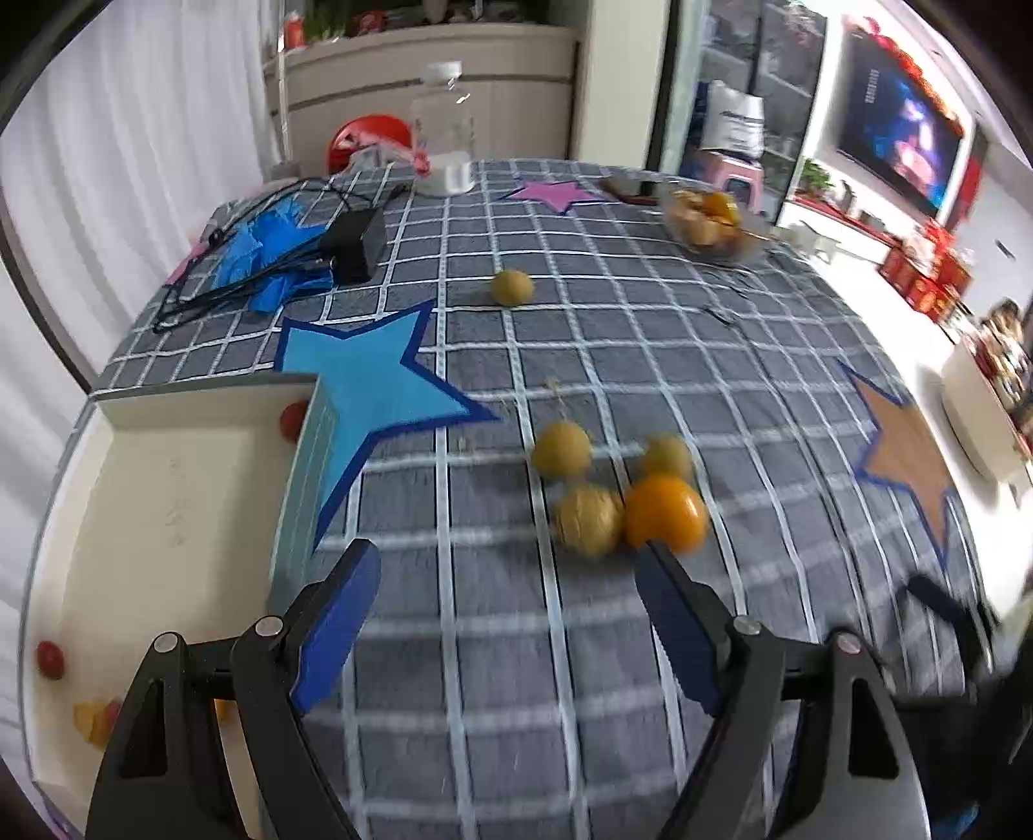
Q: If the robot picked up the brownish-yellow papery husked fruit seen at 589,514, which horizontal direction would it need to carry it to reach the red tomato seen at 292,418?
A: left
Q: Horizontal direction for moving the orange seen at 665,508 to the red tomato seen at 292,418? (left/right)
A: left
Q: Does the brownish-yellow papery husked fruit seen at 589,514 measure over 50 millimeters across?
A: no
